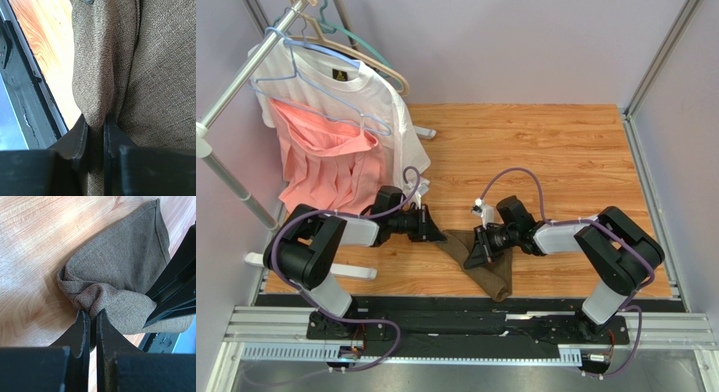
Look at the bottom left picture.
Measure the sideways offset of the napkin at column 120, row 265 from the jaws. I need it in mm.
Right by 27 mm
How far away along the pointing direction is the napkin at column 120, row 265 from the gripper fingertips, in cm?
6.4 cm
